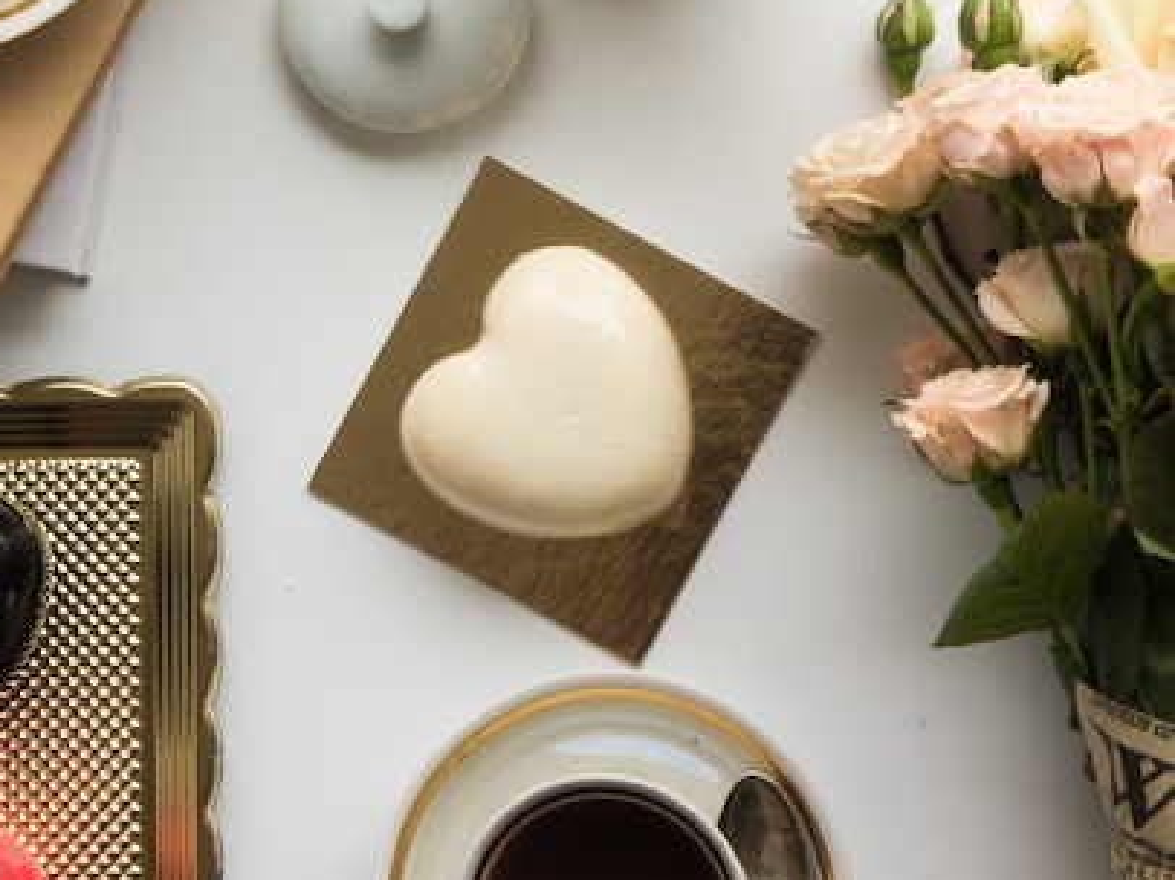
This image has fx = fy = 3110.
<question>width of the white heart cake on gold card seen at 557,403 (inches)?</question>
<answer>Just about 3.4 inches.</answer>
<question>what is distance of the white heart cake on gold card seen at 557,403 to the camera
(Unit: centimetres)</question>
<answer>Somewhere near 94.4 centimetres.</answer>
